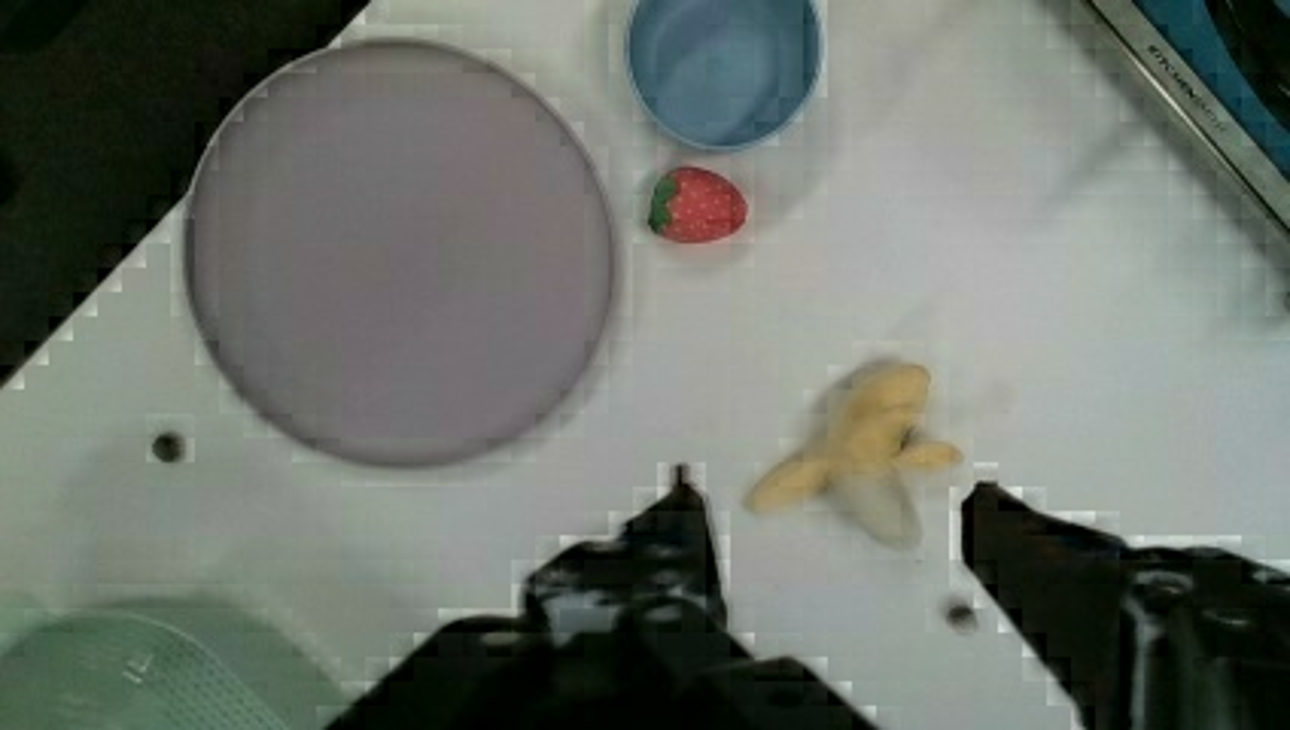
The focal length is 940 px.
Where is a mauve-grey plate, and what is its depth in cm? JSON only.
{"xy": [400, 253], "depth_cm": 56.9}
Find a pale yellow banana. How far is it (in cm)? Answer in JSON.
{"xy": [868, 442], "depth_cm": 57.6}
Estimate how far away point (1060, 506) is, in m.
0.57
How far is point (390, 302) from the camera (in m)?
0.57
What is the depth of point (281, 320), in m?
0.57
